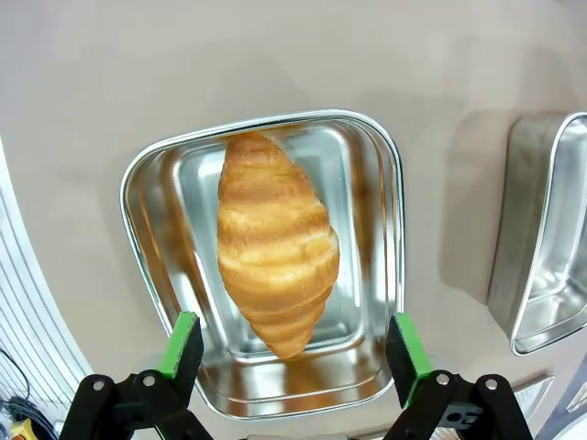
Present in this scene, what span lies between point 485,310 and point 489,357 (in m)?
0.07

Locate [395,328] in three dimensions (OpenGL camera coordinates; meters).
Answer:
(0.039, -0.039, -0.119)

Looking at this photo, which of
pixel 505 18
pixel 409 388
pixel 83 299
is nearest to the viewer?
pixel 409 388

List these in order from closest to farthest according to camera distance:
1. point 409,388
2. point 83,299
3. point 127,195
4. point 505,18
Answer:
point 409,388
point 127,195
point 505,18
point 83,299

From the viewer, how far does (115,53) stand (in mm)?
160

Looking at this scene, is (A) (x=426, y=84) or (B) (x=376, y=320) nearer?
(A) (x=426, y=84)

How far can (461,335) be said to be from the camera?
25.9 centimetres

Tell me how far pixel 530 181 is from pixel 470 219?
5.6cm

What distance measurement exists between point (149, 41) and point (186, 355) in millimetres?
168

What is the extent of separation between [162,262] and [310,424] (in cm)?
23.0

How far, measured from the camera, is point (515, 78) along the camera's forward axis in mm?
178

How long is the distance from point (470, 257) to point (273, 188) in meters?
0.16

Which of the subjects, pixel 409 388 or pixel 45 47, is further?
pixel 45 47

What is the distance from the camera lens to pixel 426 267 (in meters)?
0.23

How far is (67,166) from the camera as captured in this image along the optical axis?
0.18 m

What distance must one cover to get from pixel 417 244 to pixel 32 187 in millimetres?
278

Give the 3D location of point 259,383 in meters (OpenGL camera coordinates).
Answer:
(-0.025, -0.113, -0.220)

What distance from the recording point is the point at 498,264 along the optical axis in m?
0.22

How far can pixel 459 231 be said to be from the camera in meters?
0.22

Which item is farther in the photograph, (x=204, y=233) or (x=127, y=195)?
(x=204, y=233)

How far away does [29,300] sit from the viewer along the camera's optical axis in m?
0.37

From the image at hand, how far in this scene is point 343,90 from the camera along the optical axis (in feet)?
0.59

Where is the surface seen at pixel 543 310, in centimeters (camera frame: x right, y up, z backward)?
(22.4, -7.5, -23.3)
